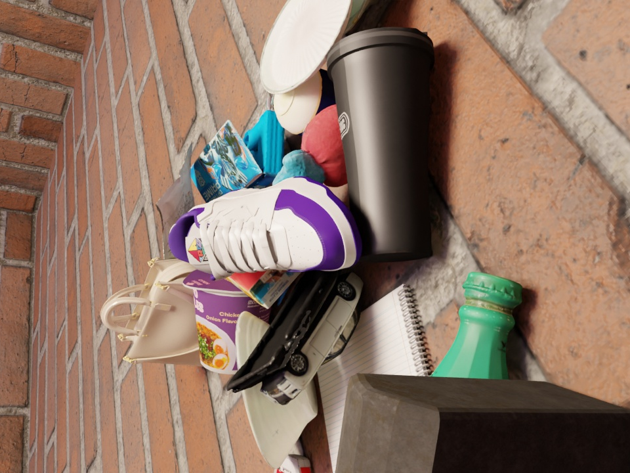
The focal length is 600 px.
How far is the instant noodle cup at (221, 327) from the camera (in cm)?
81.4
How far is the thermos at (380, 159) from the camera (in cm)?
58.7
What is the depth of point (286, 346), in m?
0.583
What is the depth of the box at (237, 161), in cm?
87.9
